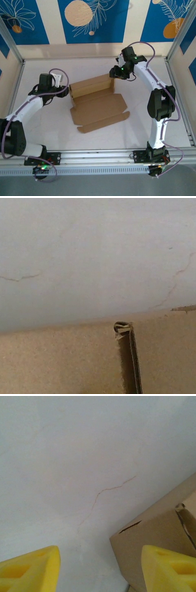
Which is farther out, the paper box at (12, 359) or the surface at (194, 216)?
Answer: Probably the surface at (194, 216).
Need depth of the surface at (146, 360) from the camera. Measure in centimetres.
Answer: It's about 9.9 cm away.
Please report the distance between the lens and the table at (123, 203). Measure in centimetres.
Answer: 25.3 cm.
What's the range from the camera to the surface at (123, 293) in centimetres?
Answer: Roughly 25.9 cm.
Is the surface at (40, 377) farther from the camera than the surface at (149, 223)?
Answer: no
